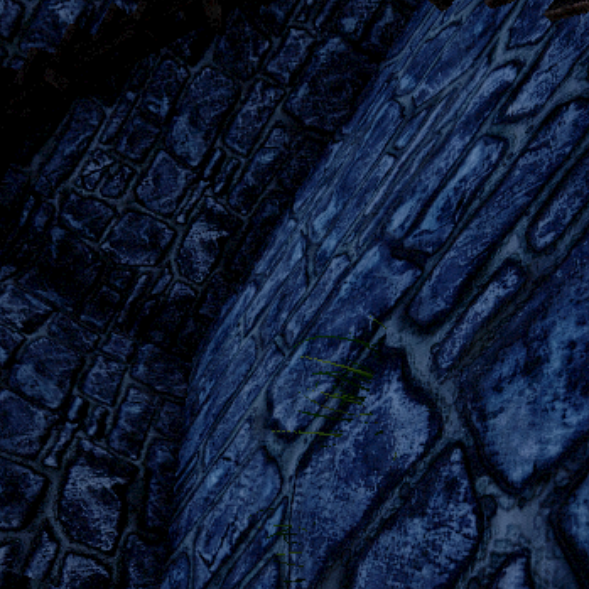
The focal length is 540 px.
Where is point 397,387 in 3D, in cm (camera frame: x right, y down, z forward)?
(48, 44, 256)

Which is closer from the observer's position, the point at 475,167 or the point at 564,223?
the point at 564,223

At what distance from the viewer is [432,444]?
2.12 meters

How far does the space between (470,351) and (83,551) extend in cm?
313

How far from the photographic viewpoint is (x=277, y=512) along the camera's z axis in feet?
9.64

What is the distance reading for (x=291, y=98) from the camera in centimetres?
678

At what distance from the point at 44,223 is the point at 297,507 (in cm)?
563

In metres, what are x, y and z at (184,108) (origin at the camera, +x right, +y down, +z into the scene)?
(-1.36, -2.29, 6.67)

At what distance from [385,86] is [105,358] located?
171 inches

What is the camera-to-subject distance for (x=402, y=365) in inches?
103

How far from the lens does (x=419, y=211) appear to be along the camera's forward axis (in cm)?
341

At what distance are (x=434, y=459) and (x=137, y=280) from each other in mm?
5926

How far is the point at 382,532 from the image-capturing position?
2.11 meters

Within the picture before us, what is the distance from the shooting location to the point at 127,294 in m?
7.30

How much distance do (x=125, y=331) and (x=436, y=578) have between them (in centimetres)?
594

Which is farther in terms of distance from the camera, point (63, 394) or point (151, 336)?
point (151, 336)

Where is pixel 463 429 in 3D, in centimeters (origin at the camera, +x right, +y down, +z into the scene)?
(63, 50, 202)

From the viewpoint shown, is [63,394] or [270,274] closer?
[63,394]

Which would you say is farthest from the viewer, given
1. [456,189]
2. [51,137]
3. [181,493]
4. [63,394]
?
[51,137]

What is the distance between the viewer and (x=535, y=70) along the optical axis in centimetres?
305

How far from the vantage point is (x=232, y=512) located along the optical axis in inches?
137

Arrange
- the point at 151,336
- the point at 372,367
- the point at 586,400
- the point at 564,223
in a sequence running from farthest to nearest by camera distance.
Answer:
the point at 151,336 → the point at 372,367 → the point at 564,223 → the point at 586,400

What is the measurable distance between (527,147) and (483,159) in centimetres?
35
